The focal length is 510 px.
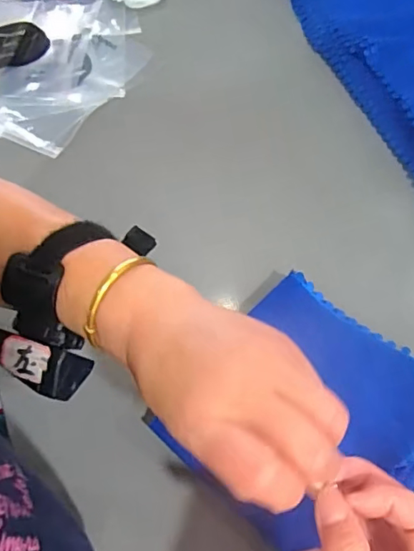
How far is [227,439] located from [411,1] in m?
0.67

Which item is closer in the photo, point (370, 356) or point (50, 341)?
point (50, 341)

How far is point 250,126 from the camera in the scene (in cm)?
64.6

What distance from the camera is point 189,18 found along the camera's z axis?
0.69 meters

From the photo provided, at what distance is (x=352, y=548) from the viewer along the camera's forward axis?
0.754ft

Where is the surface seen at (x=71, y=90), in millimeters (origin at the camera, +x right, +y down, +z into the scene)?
(-158, -226, 632)

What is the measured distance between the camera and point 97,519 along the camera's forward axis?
41.5 cm

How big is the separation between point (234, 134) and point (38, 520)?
48.4 centimetres

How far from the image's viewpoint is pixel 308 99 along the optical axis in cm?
64.2

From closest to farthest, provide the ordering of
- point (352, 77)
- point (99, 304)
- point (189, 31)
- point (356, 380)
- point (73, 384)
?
1. point (99, 304)
2. point (73, 384)
3. point (356, 380)
4. point (352, 77)
5. point (189, 31)

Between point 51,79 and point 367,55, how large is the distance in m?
0.39

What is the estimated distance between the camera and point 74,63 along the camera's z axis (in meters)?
0.65

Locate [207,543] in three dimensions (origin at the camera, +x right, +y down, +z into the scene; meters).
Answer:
(0.004, 0.198, 0.395)

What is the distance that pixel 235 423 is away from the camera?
22.0 centimetres

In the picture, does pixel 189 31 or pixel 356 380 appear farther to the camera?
pixel 189 31

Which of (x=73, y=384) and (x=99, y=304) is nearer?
(x=99, y=304)

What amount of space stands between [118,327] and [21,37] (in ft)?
1.75

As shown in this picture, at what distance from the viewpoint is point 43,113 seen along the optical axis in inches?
23.91

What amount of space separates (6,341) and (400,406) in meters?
0.30

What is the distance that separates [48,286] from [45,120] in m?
0.35

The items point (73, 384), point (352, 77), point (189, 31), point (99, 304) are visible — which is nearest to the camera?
point (99, 304)

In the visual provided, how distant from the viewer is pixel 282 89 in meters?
0.64

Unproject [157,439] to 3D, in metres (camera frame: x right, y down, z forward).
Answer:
(-0.036, 0.132, 0.434)
